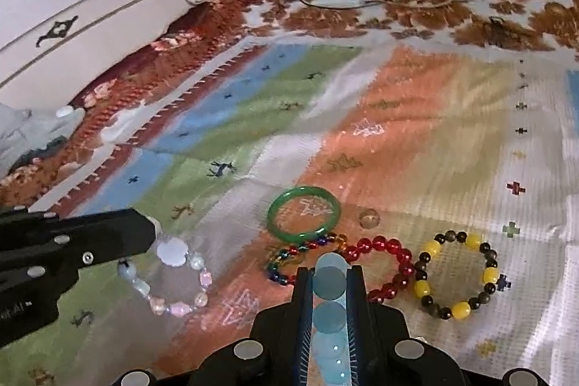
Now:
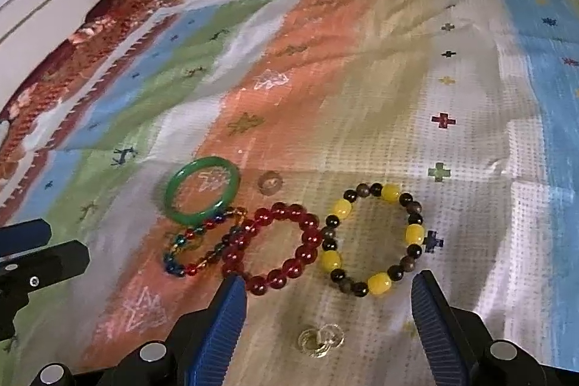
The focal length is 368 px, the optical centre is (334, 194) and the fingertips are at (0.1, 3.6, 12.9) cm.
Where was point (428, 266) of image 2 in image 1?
[499, 301]
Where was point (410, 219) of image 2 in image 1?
[487, 263]
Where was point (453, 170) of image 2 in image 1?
[522, 229]
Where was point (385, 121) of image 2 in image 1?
[469, 182]
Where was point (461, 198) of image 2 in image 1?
[527, 252]
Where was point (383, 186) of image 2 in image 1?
[467, 235]
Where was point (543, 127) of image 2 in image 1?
out of view
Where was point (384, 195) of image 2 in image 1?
[467, 242]
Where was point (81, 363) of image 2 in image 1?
[167, 350]
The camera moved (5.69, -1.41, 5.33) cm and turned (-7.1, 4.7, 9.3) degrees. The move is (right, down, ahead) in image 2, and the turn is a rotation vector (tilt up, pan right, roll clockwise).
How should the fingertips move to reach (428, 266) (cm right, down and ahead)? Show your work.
Match in image 1: (499, 301)
Lens distortion: too large to triangulate
Depth by eye ≈ 22.0 cm
Right of the camera ≈ 5.8 cm
Down from the camera ≈ 4.5 cm
Offset = (right, down, depth) - fingertips = (5.8, 4.5, 22.0) - (0.1, 3.6, 12.9) = (5.7, 0.9, 9.1) cm
Between the fingers? no
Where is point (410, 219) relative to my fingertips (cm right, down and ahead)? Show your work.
Match in image 1: (487, 263)
Lens distortion: too large to triangulate
Depth by eye ≈ 23.6 cm
Right of the camera = (x - centre x) * depth / focal length = (410 - 334) * 23.6 / 368 = 4.9 cm
Down from the camera = (y - centre y) * depth / focal length = (219 - 194) * 23.6 / 368 = 1.6 cm
Offset = (right, down, depth) - fingertips = (4.9, 1.6, 23.6) - (0.1, 3.6, 12.9) = (4.8, -2.0, 10.7) cm
Between the fingers? no
